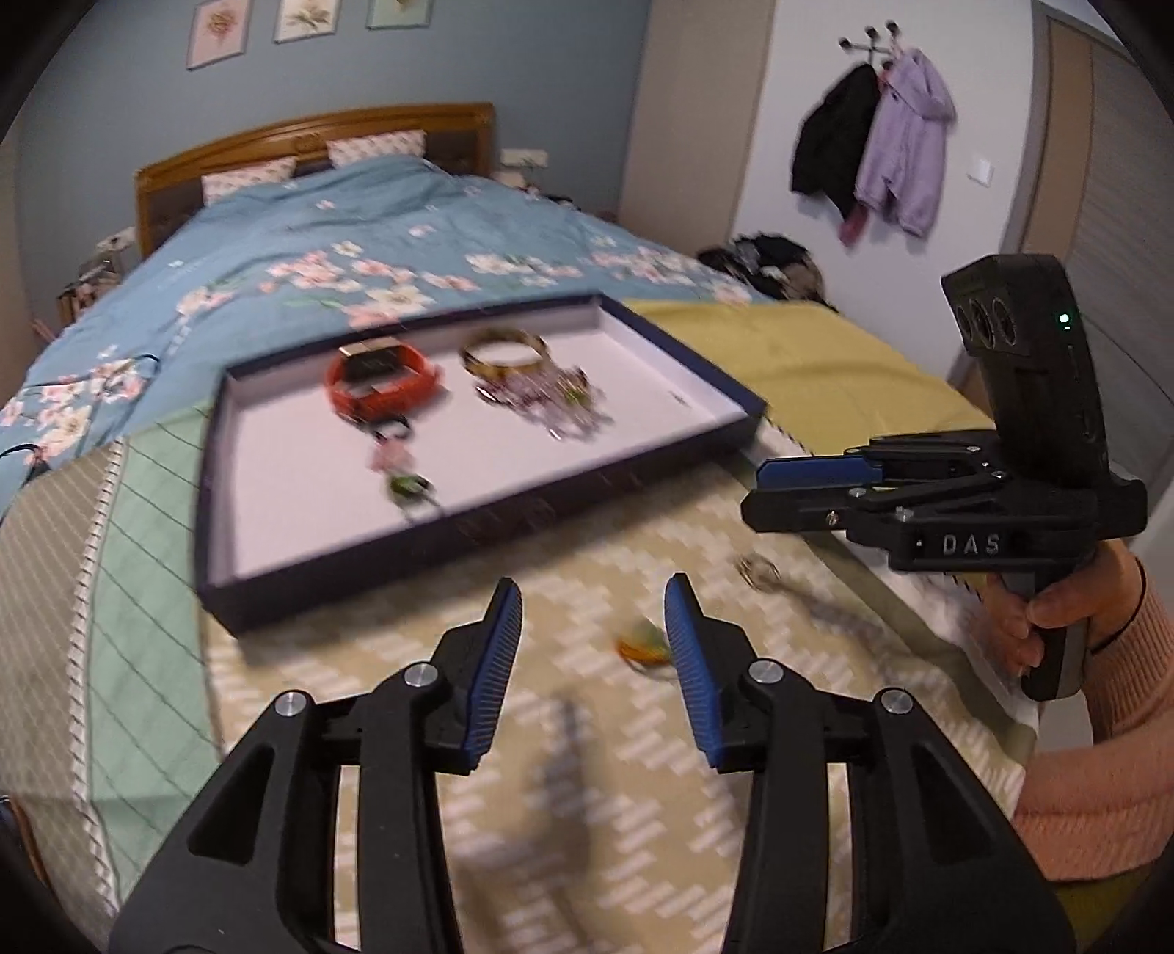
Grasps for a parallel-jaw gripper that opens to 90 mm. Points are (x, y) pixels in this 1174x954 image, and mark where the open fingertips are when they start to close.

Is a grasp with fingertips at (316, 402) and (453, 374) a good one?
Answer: Yes

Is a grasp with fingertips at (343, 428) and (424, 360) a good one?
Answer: Yes

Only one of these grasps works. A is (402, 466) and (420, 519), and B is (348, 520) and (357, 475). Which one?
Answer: A

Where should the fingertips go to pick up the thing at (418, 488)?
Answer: [[409, 516], [412, 470]]

